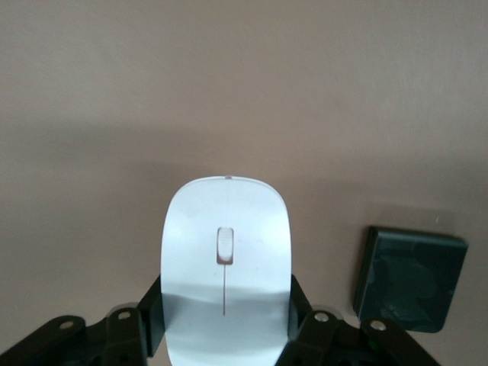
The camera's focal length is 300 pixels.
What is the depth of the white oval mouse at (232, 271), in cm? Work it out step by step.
Actual size: about 5.6 cm
Edge pixels: (161, 271), (290, 271)
Size in the image = 290 - 161 = 129 px
Distance from the camera = focal length * actual size / size in the image = 300 * 5.6 / 129 = 13.0 cm
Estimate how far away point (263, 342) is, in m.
0.133
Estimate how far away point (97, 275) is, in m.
0.261
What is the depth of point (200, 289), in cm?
12.8
